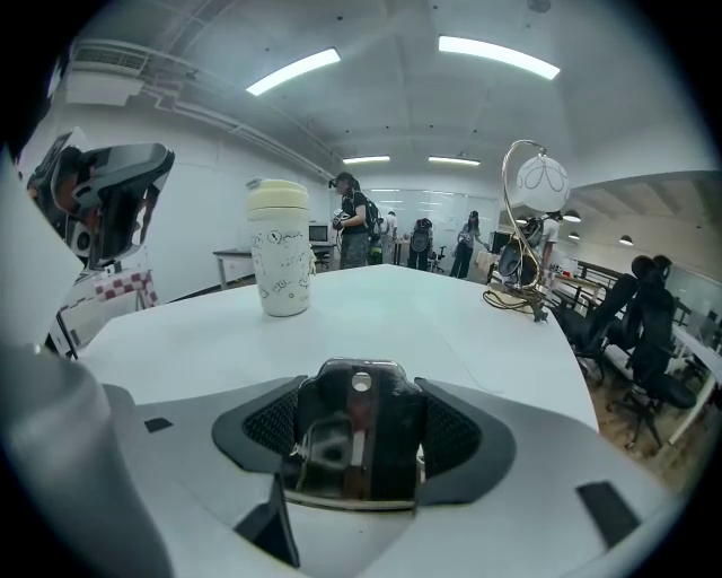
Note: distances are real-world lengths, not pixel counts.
(1) How far from the spot at pixel (503, 266) is the spot at pixel (490, 269)?
Solution: It comes to 2.20 m.
(2) Locate a cream lidded tumbler and estimate the distance from the camera (metres).
Solution: (280, 247), 0.21 m
